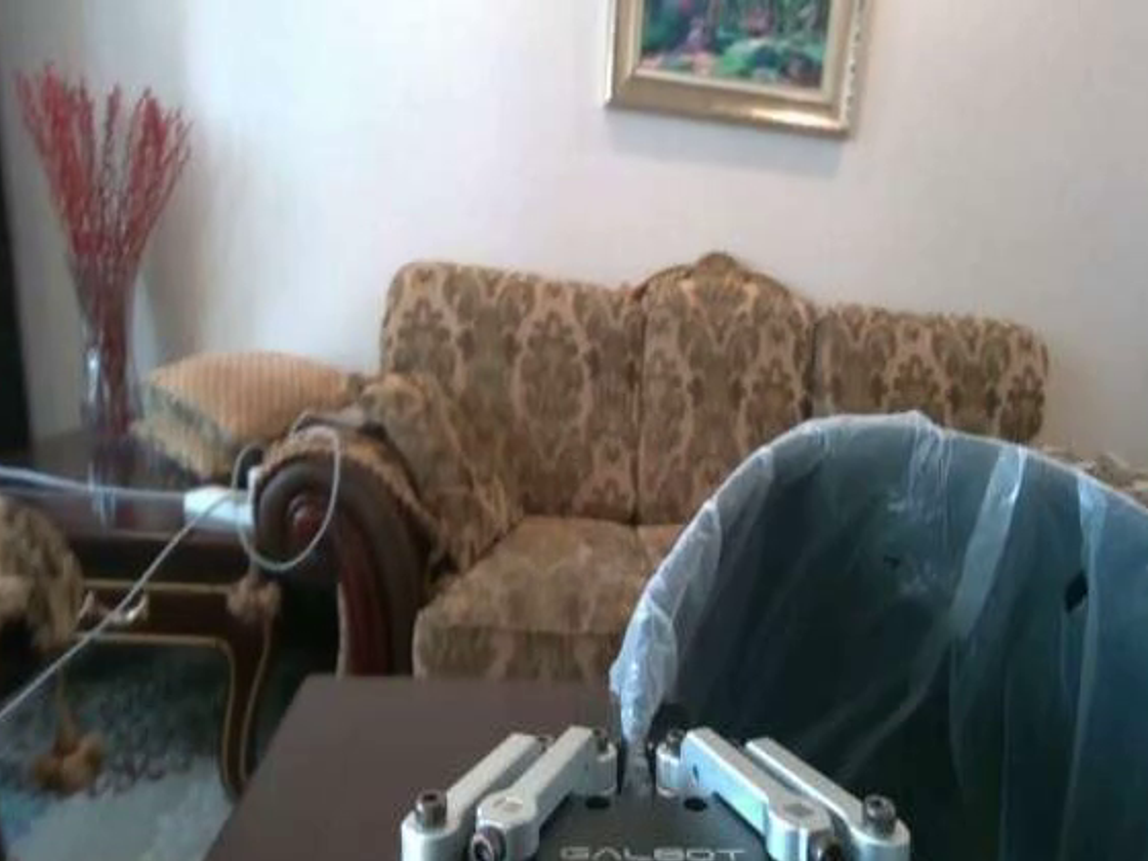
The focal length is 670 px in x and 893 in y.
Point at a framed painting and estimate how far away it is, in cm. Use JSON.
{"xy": [763, 62], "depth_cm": 215.0}
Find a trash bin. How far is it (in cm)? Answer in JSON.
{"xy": [919, 603], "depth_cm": 25.6}
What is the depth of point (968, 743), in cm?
26.0
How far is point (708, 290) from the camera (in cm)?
202.0
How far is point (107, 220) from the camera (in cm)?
189.3
